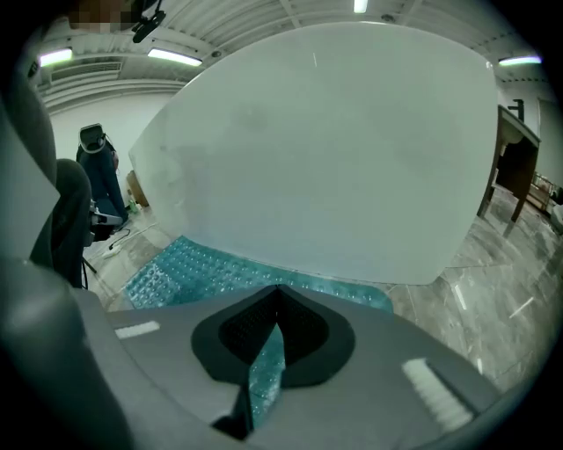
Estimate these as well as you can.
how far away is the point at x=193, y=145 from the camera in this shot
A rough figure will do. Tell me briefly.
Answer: Depth: 29 centimetres.
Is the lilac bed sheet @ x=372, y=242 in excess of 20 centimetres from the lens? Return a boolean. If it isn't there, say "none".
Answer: none
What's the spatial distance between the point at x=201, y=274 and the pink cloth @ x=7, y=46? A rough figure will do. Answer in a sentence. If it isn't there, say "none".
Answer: none
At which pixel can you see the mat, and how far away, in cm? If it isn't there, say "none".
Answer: x=193, y=263, 48 centimetres
